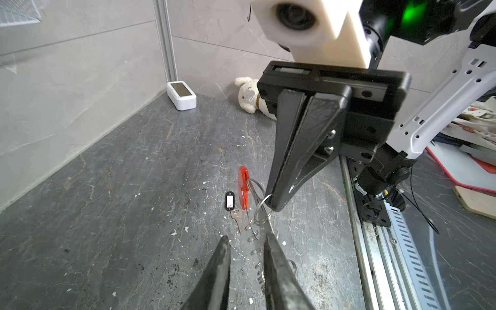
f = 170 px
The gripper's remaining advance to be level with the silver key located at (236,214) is 22 cm.
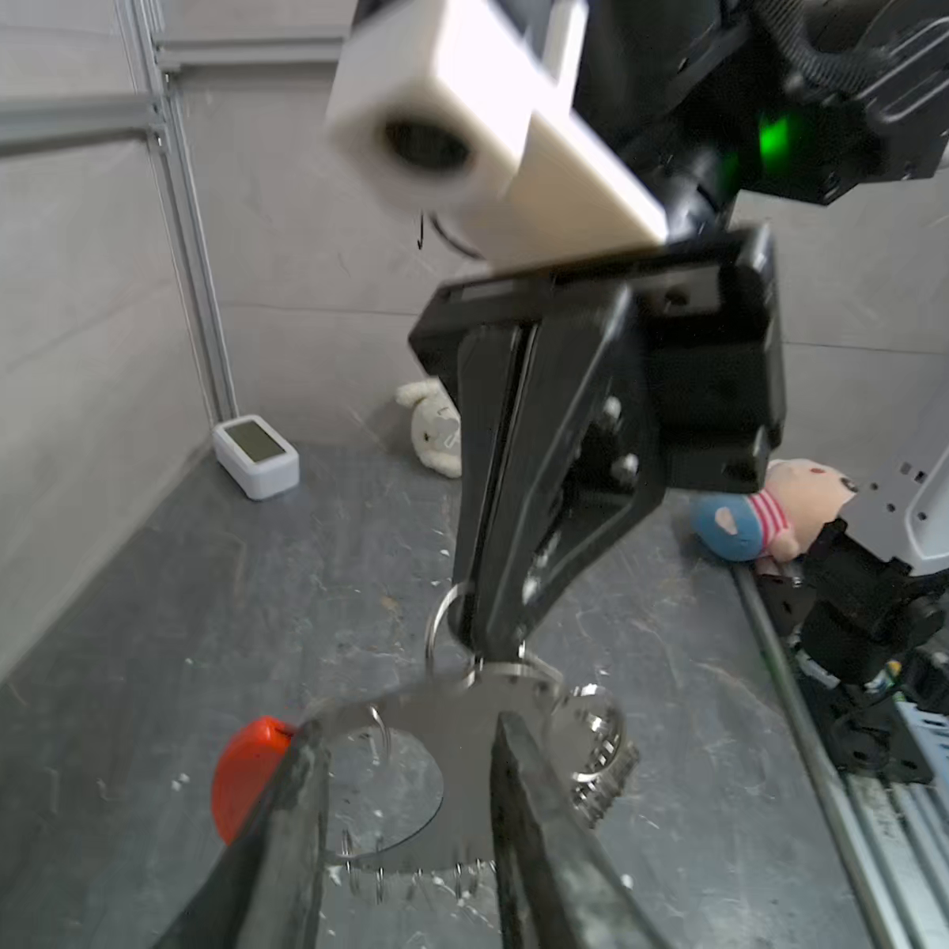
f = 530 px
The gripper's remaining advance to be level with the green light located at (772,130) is 15 cm.
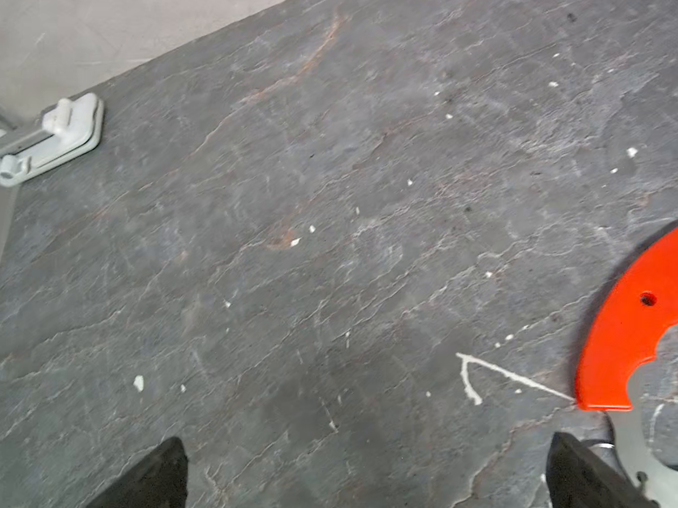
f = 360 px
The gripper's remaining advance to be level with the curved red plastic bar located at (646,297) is 9 cm.
